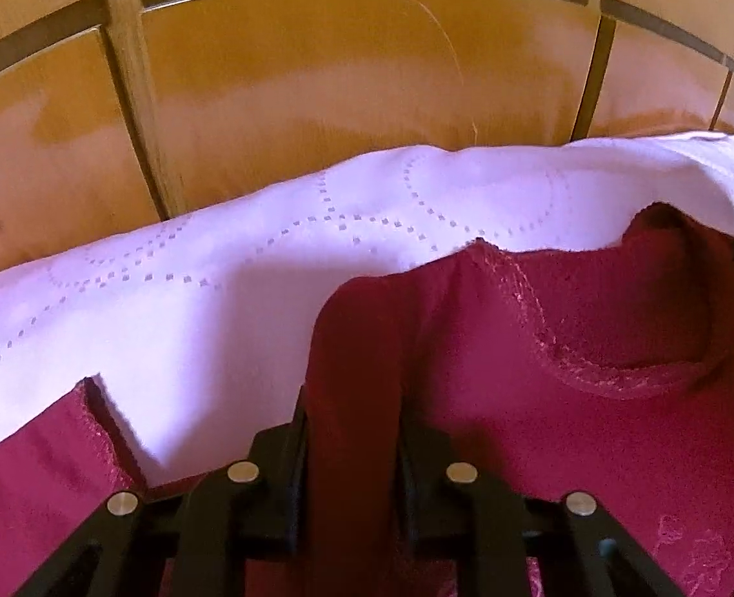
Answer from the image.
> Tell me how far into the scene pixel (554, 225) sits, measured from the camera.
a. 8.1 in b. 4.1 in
a
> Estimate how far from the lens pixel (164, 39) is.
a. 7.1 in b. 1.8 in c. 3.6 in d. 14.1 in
a
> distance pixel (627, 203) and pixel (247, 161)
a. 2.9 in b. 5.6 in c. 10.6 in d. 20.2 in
c
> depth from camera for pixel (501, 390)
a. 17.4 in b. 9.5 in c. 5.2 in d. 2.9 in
c
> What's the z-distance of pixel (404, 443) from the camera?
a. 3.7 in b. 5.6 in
a
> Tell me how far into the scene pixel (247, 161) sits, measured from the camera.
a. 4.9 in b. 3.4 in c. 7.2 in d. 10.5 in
d
